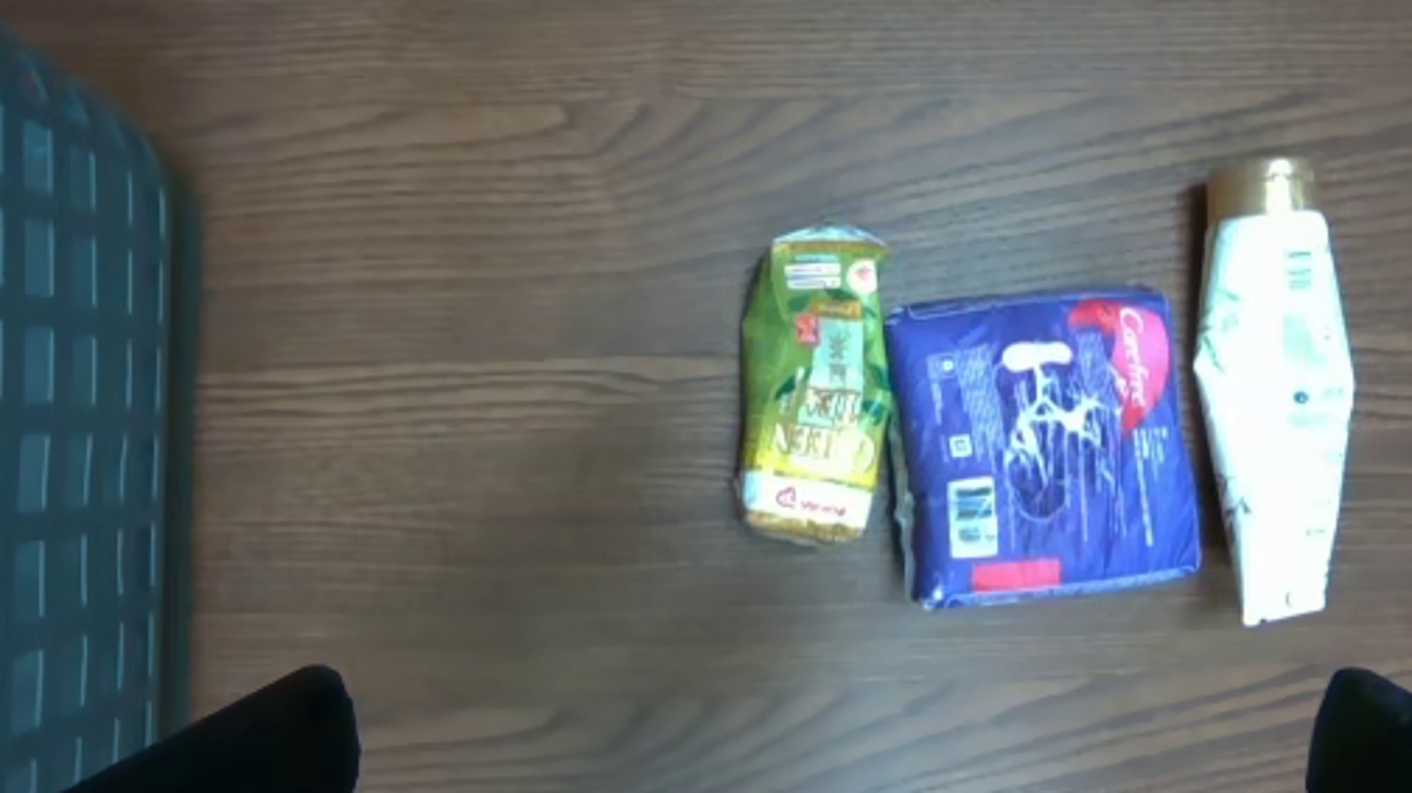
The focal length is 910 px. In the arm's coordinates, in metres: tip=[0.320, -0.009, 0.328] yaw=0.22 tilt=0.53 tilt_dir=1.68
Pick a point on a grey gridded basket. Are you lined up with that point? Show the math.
Grey gridded basket: pixel (57, 242)
Going straight down, the gripper lands at: (766, 524)
Gap right in the picture ~ -0.260 m
Gap up in the picture ~ 0.105 m
Picture right, in the arm's axes = (cos(yaw), sin(yaw)) = (cos(0.22), sin(0.22)) = (0.976, 0.218)
Picture up, in the arm's axes = (-sin(yaw), cos(yaw)) = (-0.218, 0.976)
Move = gap right * picture right + gap up * picture up = -0.260 * (0.976, 0.218) + 0.105 * (-0.218, 0.976) = (-0.277, 0.046) m
New position = tip + move = (0.320, -0.009) + (-0.277, 0.046) = (0.043, 0.037) m
Distance to move = sqrt((-0.277)**2 + 0.046**2) = 0.281 m
Lined up (within 0.02 m)? 0.281 >= 0.02, so no
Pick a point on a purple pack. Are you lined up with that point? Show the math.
Purple pack: pixel (1046, 508)
Going straight down, the gripper lands at: (766, 524)
Gap right in the picture ~ 0.115 m
Gap up in the picture ~ 0.009 m
Picture right, in the arm's axes = (cos(yaw), sin(yaw)) = (cos(0.22), sin(0.22)) = (0.976, 0.218)
Picture up, in the arm's axes = (-sin(yaw), cos(yaw)) = (-0.218, 0.976)
Move = gap right * picture right + gap up * picture up = 0.115 * (0.976, 0.218) + 0.009 * (-0.218, 0.976) = (0.110, 0.034) m
New position = tip + move = (0.320, -0.009) + (0.110, 0.034) = (0.430, 0.025) m
Distance to move = sqrt(0.110**2 + 0.034**2) = 0.115 m
Lined up (within 0.02 m)? 0.115 >= 0.02, so no
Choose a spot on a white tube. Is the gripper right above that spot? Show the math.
White tube: pixel (1270, 365)
Going straight down, the gripper lands at: (766, 524)
Gap right in the picture ~ 0.228 m
Gap up in the picture ~ 0.073 m
Picture right, in the arm's axes = (cos(yaw), sin(yaw)) = (cos(0.22), sin(0.22)) = (0.976, 0.218)
Picture up, in the arm's axes = (-sin(yaw), cos(yaw)) = (-0.218, 0.976)
Move = gap right * picture right + gap up * picture up = 0.228 * (0.976, 0.218) + 0.073 * (-0.218, 0.976) = (0.207, 0.121) m
New position = tip + move = (0.320, -0.009) + (0.207, 0.121) = (0.527, 0.112) m
Distance to move = sqrt(0.207**2 + 0.121**2) = 0.240 m
Lined up (within 0.02 m)? 0.240 >= 0.02, so no
